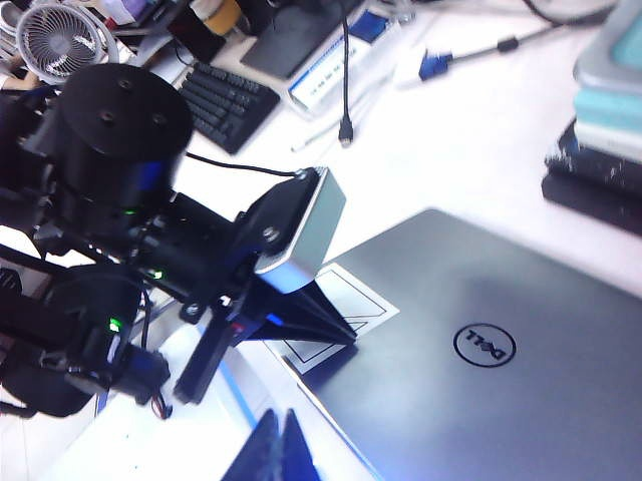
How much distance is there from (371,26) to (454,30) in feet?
0.484

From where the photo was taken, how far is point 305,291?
0.307m

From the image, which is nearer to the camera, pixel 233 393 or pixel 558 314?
pixel 558 314

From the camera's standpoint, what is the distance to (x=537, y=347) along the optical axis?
0.315 m

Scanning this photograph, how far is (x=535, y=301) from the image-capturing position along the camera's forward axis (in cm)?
34.4

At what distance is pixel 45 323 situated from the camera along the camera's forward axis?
47.8 centimetres

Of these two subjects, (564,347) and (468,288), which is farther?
(468,288)

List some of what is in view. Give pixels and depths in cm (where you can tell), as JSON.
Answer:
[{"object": "lid", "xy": [502, 401]}, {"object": "black keyboard", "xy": [227, 100], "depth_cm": 86.8}, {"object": "small fan", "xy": [60, 41], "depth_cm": 111.4}]

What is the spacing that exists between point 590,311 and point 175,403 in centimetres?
47.2

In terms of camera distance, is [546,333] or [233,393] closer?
[546,333]

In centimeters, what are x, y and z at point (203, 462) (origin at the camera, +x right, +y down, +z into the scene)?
(-13.4, 24.2, 49.6)

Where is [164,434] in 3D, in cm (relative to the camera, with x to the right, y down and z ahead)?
(-19.6, 23.6, 55.2)

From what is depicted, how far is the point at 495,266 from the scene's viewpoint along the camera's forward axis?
38.3 cm

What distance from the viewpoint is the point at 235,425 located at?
1.629 ft

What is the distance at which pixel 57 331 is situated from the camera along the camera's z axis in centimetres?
48.4

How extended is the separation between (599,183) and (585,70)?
8.9 centimetres

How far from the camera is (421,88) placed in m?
0.615

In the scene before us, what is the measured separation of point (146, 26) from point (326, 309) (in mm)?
1282
